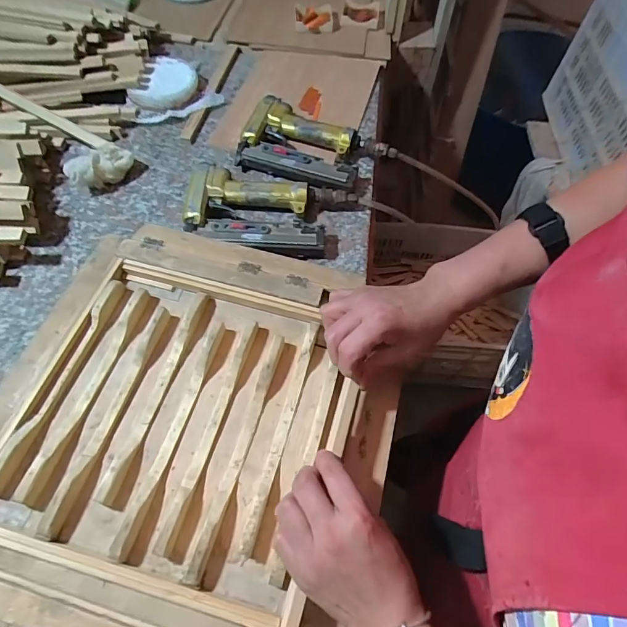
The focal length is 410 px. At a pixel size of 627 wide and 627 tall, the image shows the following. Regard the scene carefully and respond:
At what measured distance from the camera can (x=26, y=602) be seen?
302 mm

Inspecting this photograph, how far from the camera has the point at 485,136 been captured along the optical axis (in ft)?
3.734

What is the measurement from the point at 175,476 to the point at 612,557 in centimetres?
32.8

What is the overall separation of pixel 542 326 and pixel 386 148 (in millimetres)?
505

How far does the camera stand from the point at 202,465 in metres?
0.374

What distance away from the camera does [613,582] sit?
159 millimetres

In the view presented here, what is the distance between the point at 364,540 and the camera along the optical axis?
0.292 m

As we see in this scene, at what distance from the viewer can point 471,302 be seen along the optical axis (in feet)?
1.270

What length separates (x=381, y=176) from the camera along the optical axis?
1.094 metres

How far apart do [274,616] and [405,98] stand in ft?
3.175

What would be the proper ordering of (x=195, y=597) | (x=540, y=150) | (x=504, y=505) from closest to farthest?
1. (x=504, y=505)
2. (x=195, y=597)
3. (x=540, y=150)

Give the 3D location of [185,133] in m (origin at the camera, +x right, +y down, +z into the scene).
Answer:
(-0.205, -0.288, 0.661)

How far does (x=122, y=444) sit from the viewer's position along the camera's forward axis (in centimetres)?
38.4

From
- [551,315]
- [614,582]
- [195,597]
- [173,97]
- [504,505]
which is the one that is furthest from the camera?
[173,97]

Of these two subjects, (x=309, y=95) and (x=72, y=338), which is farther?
(x=309, y=95)

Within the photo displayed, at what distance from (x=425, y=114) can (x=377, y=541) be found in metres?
0.984

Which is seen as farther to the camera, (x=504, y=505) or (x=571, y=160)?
(x=571, y=160)

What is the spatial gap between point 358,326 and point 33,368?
1.130 feet

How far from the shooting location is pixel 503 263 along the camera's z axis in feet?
1.250

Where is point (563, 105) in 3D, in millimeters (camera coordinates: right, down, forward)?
(612, -509, 1011)

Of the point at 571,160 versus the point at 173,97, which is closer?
the point at 173,97

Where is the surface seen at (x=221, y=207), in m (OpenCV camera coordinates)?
(-0.127, -0.147, 0.572)

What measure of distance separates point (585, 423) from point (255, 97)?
2.486ft
